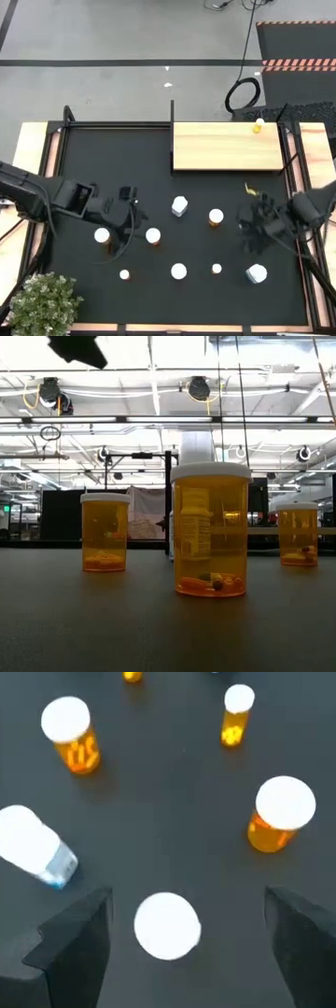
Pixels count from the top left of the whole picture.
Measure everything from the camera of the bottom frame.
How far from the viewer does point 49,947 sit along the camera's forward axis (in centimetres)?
6.4

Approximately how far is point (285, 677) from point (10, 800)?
345 mm

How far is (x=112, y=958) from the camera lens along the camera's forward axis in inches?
11.58

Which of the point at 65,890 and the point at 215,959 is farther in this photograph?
the point at 65,890

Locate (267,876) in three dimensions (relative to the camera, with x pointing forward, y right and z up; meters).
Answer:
(0.316, 0.092, -0.034)

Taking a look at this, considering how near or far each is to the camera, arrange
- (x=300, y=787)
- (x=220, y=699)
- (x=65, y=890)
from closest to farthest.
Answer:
(x=300, y=787) → (x=65, y=890) → (x=220, y=699)

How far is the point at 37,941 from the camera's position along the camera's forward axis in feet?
0.218

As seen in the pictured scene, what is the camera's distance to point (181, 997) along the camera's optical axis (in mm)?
280

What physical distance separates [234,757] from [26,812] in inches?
8.73

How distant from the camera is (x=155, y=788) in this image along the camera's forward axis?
13.97 inches

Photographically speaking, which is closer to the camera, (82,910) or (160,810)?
(82,910)

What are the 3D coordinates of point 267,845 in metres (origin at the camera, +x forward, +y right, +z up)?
(0.309, 0.090, -0.005)

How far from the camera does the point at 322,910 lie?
0.283 ft

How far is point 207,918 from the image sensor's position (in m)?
0.303

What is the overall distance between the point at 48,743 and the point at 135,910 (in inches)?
8.61

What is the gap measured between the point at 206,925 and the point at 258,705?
256 millimetres

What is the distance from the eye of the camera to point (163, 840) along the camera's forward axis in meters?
0.333
